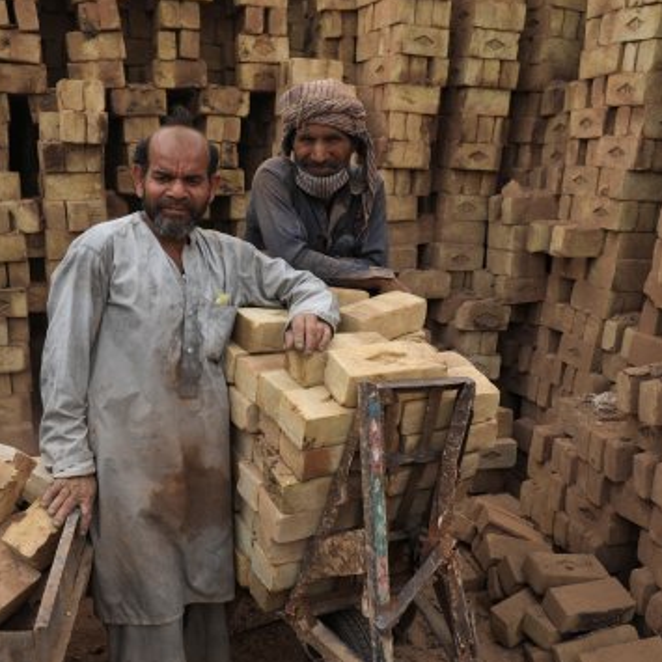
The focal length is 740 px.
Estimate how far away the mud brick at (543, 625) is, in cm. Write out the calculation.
Endpoints: (526, 609), (553, 646)
Actual span ≈ 25.5 cm
Span in pixels = √((553 - 526)² + (646 - 609)²) = 46 px
Depth = focal length · actual span / span in pixels = 740 · 25.5 / 46 = 410.2 cm
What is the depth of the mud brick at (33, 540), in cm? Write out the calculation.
Endpoints: (10, 523), (50, 563)
Actual span ≈ 20.6 cm
Span in pixels = √((50 - 10)² + (563 - 523)²) = 57 px
Depth = focal length · actual span / span in pixels = 740 · 20.6 / 57 = 267.4 cm
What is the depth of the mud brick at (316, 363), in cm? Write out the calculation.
Endpoints: (286, 371), (385, 338)
Actual span ≈ 38.5 cm
Span in pixels = √((385 - 286)² + (371 - 338)²) = 104 px
Depth = focal length · actual span / span in pixels = 740 · 38.5 / 104 = 273.9 cm
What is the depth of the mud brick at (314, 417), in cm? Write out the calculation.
Endpoints: (276, 419), (351, 419)
Actual span ≈ 26.2 cm
Span in pixels = 351 - 276 = 75 px
Depth = focal length · actual span / span in pixels = 740 · 26.2 / 75 = 258.5 cm
